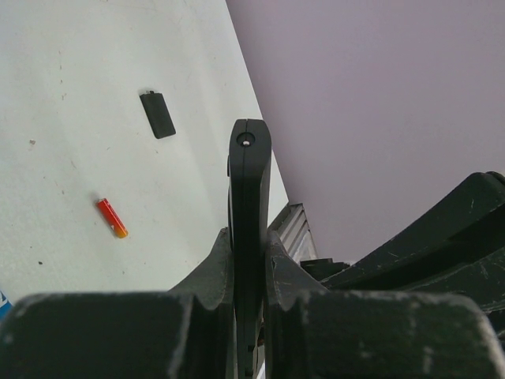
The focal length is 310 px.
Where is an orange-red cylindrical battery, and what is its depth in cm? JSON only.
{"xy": [104, 205], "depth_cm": 29.3}
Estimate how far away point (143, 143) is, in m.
0.364
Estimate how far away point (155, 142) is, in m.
0.384
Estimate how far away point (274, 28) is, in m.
0.705
